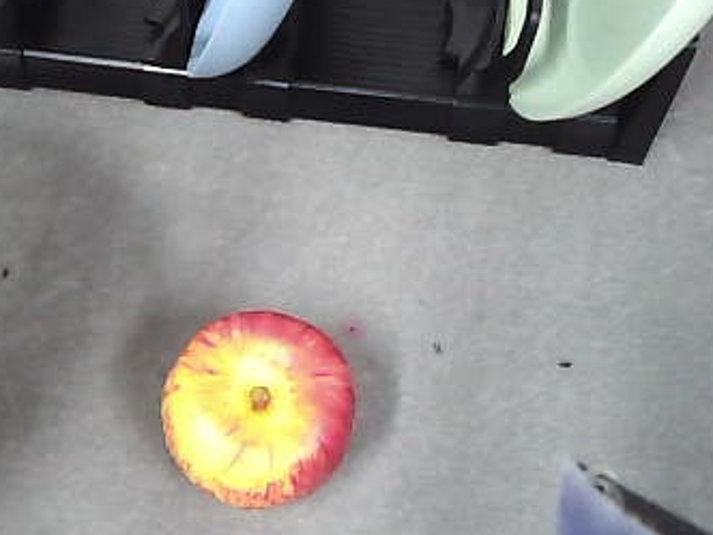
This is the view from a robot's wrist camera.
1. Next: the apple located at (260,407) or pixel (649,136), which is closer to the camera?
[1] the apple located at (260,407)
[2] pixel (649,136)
1
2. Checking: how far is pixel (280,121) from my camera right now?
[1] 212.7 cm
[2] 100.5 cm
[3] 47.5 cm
3
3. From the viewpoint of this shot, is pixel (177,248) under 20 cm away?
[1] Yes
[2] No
2
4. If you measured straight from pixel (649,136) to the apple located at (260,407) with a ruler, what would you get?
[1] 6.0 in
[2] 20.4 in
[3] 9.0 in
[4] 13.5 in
3
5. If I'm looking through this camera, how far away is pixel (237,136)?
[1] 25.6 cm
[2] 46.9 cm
2
